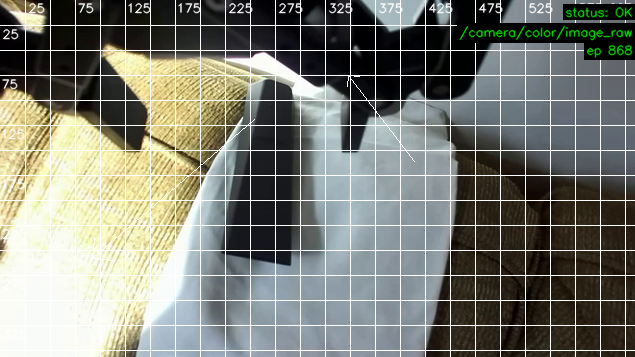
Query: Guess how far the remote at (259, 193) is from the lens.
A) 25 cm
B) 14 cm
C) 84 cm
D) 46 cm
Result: A)
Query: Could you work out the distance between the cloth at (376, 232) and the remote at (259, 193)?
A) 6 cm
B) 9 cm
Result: B)
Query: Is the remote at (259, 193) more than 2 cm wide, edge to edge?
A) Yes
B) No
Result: A)
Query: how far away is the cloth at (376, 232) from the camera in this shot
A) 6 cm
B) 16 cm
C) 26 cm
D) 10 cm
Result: C)
